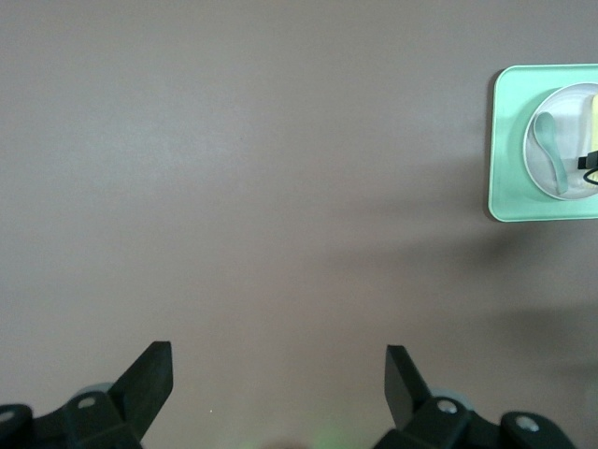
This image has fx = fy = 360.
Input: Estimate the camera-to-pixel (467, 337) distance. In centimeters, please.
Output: 68.8 centimeters
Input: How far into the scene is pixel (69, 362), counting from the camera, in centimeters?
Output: 66.4 centimeters
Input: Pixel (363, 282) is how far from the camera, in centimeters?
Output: 66.3 centimeters
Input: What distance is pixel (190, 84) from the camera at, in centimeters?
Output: 59.7 centimeters
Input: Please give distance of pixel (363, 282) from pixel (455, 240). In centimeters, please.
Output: 18.4 centimeters
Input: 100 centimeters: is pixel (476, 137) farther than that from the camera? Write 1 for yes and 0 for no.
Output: 0
